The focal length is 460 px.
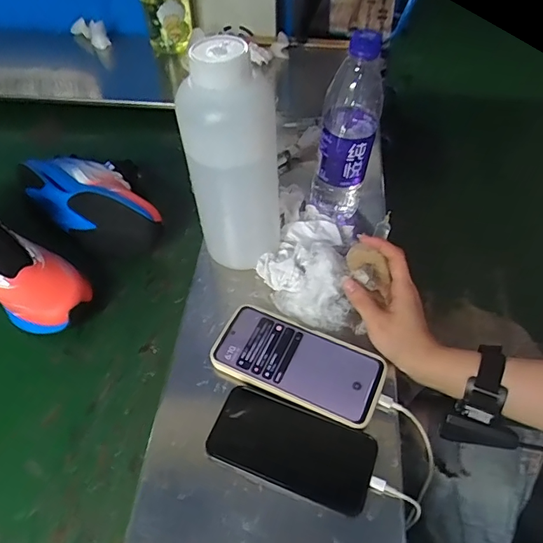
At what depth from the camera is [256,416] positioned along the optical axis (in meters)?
0.444

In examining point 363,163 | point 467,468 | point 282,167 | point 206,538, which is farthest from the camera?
point 282,167

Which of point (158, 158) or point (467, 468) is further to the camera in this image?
point (158, 158)

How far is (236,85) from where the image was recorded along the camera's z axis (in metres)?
0.386

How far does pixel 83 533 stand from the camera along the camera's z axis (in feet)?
1.371

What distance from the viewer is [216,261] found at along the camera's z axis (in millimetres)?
560

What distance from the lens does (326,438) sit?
0.431 meters

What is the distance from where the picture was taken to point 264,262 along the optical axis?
0.528 m

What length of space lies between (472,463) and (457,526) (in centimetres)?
6.4

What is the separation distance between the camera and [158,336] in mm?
549

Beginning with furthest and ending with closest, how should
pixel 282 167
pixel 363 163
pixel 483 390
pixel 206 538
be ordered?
pixel 282 167 > pixel 363 163 > pixel 483 390 > pixel 206 538

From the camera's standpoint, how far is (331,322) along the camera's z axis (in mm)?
513

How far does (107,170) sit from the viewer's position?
2.138 ft

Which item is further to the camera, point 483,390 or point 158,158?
point 158,158

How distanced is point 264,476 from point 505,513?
0.258 meters

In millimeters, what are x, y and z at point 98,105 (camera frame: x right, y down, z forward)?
(-291, -279, 774)

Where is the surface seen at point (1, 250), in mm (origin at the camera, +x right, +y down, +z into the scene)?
(-306, -23, 521)

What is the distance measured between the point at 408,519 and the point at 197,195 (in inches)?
14.85

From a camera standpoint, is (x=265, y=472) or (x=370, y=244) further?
(x=370, y=244)

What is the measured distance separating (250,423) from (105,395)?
174mm

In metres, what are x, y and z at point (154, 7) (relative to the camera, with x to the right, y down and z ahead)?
(-0.202, -0.455, 0.792)

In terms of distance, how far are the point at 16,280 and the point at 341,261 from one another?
14.57 inches

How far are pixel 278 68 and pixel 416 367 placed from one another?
2.196 feet
